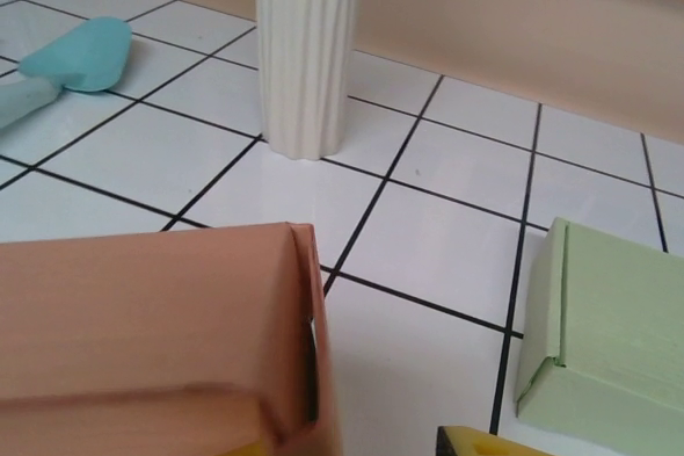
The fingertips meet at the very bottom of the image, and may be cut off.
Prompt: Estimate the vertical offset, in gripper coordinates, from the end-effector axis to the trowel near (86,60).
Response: up by 2.8 inches

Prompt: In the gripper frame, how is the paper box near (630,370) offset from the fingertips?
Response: right by 4.1 inches, down by 1.7 inches and forward by 3.3 inches

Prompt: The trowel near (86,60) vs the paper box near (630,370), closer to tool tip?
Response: the paper box

